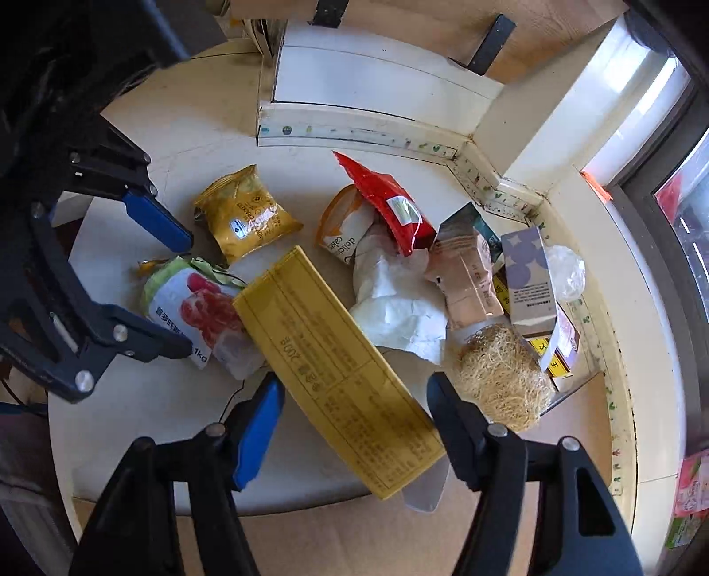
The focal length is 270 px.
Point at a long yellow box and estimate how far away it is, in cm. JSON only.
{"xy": [327, 355], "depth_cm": 10.7}
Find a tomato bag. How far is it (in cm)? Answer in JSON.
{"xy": [194, 306], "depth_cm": 12.8}
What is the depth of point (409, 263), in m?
0.164
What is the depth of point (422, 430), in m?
0.100
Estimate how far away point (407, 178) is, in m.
0.275
